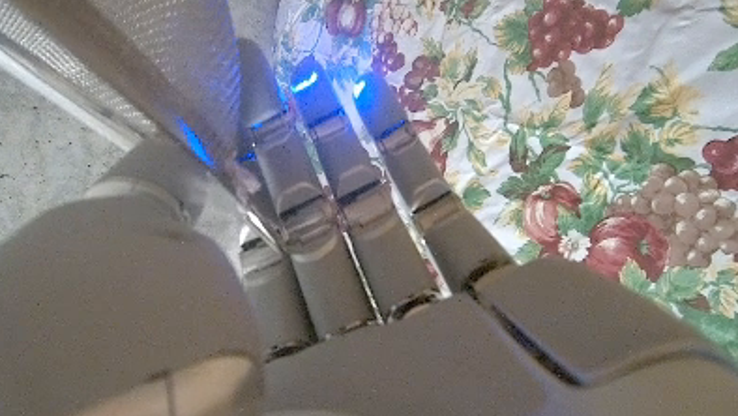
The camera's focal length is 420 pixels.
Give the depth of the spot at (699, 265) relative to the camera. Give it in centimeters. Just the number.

39.5

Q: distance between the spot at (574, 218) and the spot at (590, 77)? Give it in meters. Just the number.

0.133

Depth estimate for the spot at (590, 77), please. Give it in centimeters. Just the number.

45.1

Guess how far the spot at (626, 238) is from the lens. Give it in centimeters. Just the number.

43.2

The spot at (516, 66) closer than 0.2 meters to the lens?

No.

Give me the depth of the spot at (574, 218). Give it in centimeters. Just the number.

46.4

